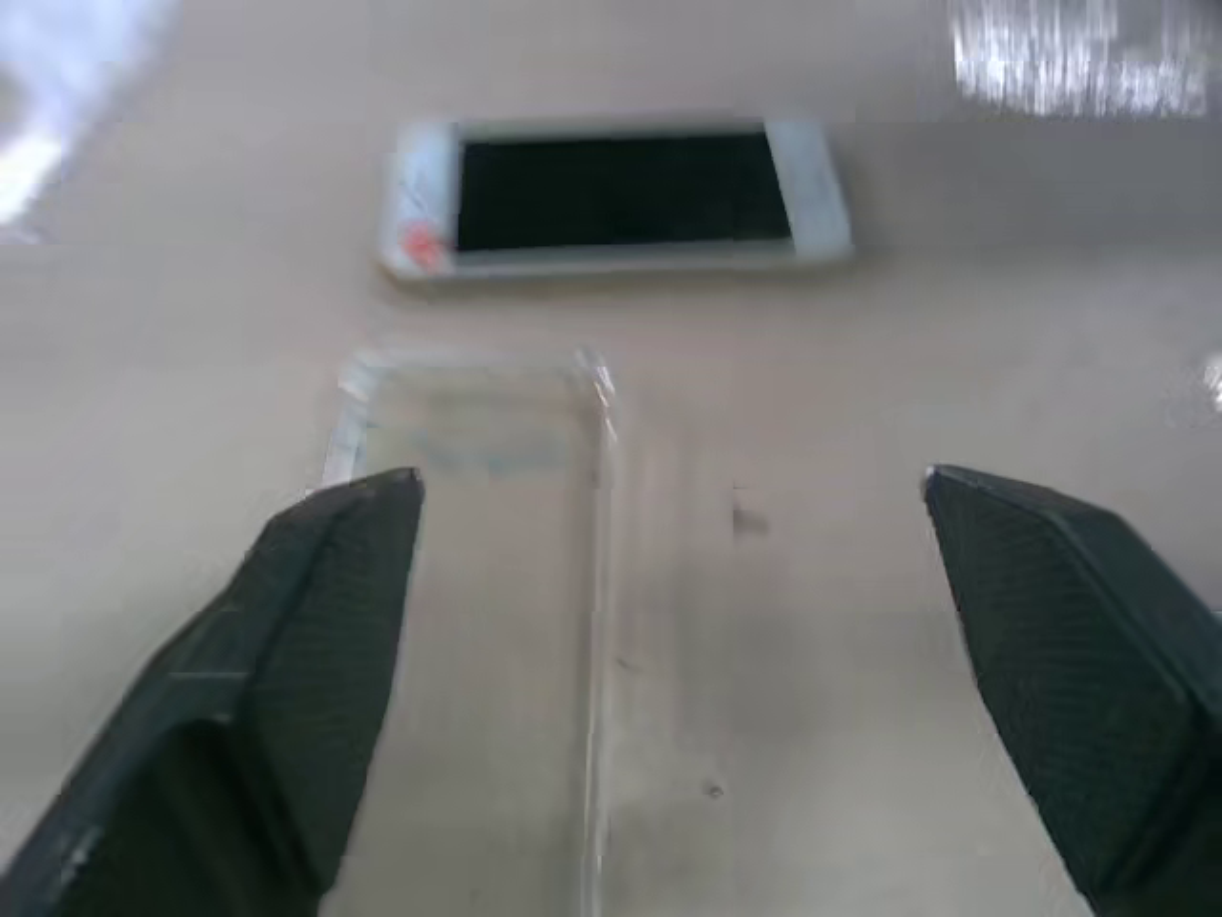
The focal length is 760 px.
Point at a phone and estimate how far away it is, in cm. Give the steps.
Position in the image: (615, 197)
Edge pixels: (385, 204), (841, 190)
Apparent size = sqrt((841 - 385)^2 + (204 - 190)^2) = 456 px
Real size ≈ 12.1 cm
Depth = focal length * real size / apparent size = 760 * 12.1 / 456 = 20.2 cm
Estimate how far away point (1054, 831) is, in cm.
7.4
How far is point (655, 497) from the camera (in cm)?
16.1
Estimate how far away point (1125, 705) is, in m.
0.06
